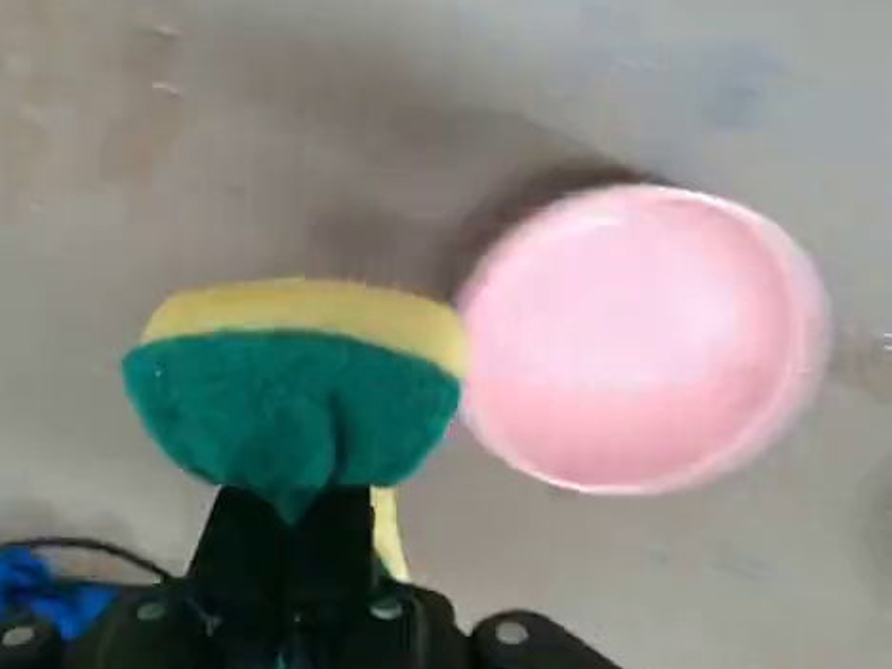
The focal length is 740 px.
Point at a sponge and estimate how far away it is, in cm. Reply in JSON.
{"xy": [292, 395], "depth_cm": 13.6}
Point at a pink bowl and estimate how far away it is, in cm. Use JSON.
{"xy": [641, 332], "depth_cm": 32.6}
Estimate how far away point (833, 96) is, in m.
0.291
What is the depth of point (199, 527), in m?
0.413
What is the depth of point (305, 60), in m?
0.300
